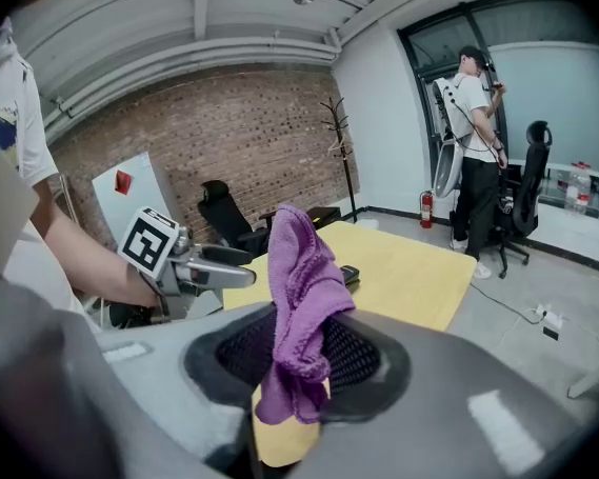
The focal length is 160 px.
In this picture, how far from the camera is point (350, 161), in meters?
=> 2.357 m
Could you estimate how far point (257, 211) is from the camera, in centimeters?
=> 194.2 cm
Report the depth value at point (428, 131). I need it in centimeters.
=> 141.1 cm
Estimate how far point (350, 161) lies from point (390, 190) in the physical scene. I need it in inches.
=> 31.3 in
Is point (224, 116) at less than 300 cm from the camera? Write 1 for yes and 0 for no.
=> 1
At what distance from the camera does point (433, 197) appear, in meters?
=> 1.569 m
